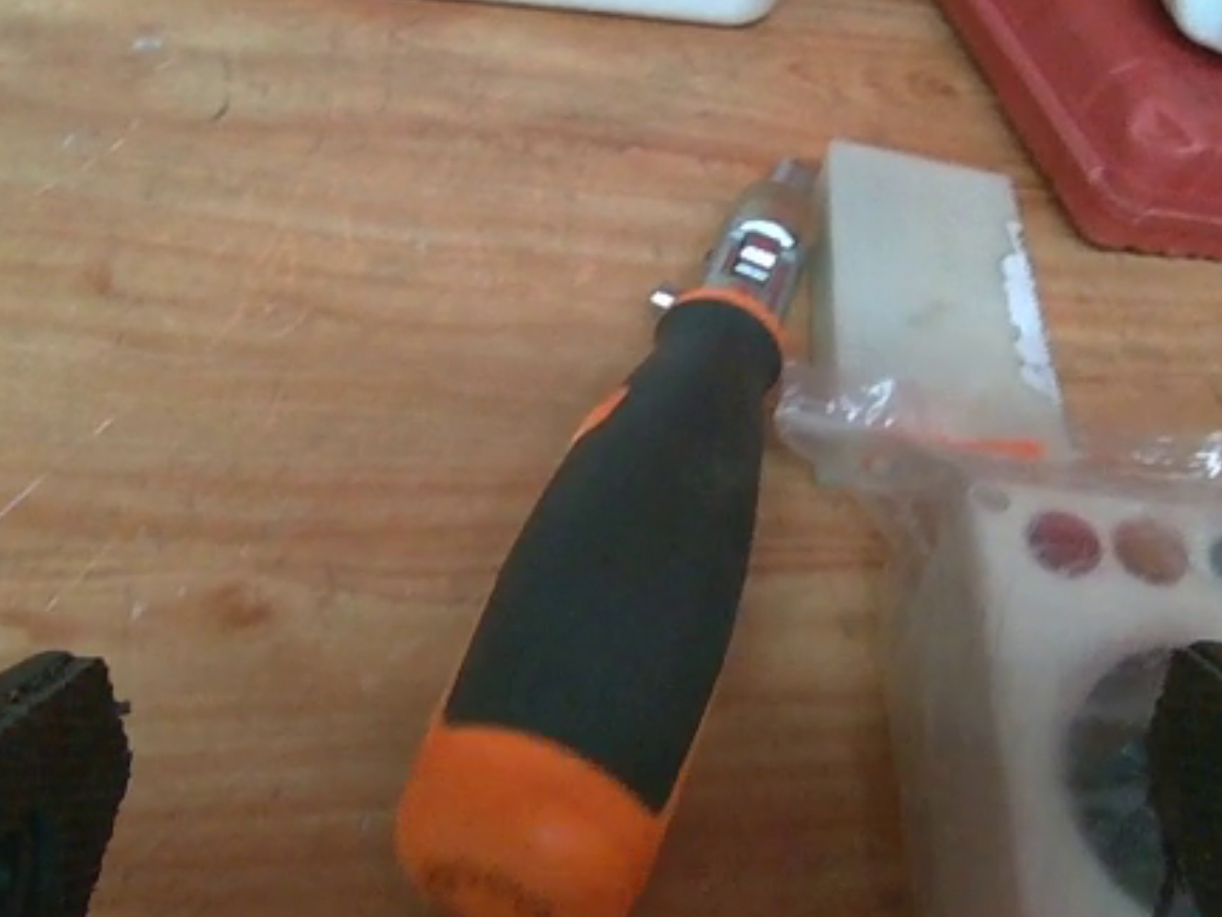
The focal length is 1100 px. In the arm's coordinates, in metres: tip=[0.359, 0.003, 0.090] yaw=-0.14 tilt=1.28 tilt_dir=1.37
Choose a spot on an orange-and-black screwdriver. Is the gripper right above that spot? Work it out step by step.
Orange-and-black screwdriver: at (555, 754)
Where the gripper would land: (557, 901)
Gap right in the image ≈ -0.002 m
Gap up in the image ≈ 0.015 m
Image right, in the arm's axes = (cos(yaw), sin(yaw)) = (cos(-0.14), sin(-0.14)) = (0.990, -0.140)
Image up, in the arm's axes = (-sin(yaw), cos(yaw)) = (0.140, 0.990)
Move = gap right × image right + gap up × image up = -0.002 × (0.990, -0.140) + 0.015 × (0.140, 0.990) = (0.000, 0.015) m
Goal = tip + move = (0.359, 0.003) + (0.000, 0.015) = (0.359, 0.018) m
Distance to move = √(0.000² + 0.015²) = 0.015 m
Lined up (within 0.02 m)? 0.015 < 0.02, so yes
